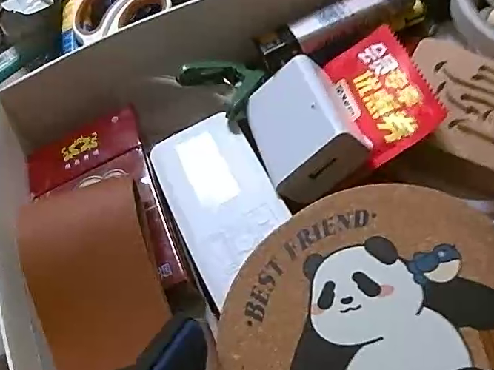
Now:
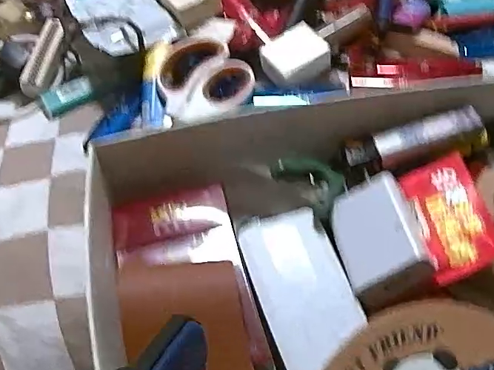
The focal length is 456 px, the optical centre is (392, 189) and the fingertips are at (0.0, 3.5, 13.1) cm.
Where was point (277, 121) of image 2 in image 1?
[180, 24]
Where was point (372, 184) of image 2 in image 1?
[285, 68]
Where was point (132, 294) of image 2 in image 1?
[34, 230]
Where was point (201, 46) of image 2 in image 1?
out of view
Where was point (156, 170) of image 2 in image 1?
[63, 105]
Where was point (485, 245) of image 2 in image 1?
[424, 115]
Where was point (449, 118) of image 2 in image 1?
out of view
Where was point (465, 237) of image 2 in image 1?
[401, 111]
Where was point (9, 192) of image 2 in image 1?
out of view
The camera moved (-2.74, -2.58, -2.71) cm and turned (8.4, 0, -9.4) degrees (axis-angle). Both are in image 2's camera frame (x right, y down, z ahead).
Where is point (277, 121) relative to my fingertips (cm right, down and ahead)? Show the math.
In image 1: (180, 24)
Lens distortion: too large to triangulate
Depth by eye ≈ 20.7 cm
Right of the camera ≈ -5.4 cm
Down from the camera ≈ -3.2 cm
From the fingertips = (right, down, depth) - fingertips = (-5.4, -3.2, 20.7) - (0.0, 3.5, 13.1) = (-5.4, -6.7, 7.6) cm
Between the fingers? no
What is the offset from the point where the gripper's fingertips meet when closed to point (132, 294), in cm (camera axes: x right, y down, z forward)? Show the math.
In image 1: (34, 230)
Lens distortion: too large to triangulate
Depth by eye ≈ 13.9 cm
Right of the camera ≈ -9.1 cm
Down from the camera ≈ 3.7 cm
From the fingertips = (right, down, depth) - fingertips = (-9.1, 3.7, 13.9) - (0.0, 3.5, 13.1) = (-9.1, 0.2, 0.8) cm
Between the fingers? no
